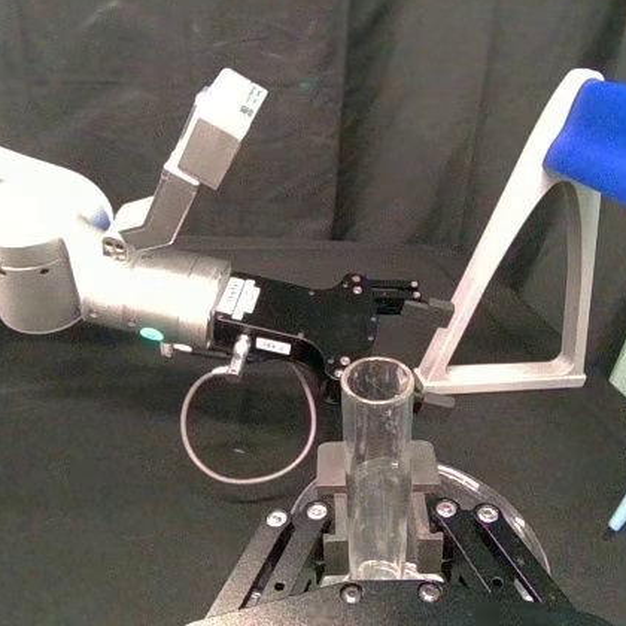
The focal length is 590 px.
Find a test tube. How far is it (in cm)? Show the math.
Location: (377, 383)
Edges: (346, 468), (410, 468)
Size in pixels = 410 - 346 = 64 px
Actual size ≈ 1.5 cm
Distance from the camera = focal length · actual size / size in pixels = 590 · 1.5 / 64 = 13.8 cm
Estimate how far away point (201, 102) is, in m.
0.262
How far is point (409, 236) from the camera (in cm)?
88.7
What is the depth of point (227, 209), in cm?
82.2
